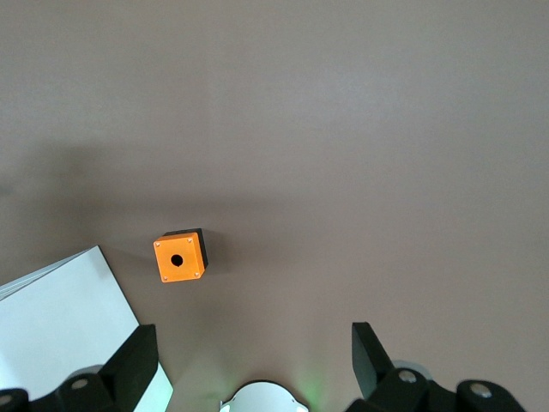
distance gripper fingertips→the orange box at column 180, row 249? Roughly is fine.
Answer:
Approximately 18 in.
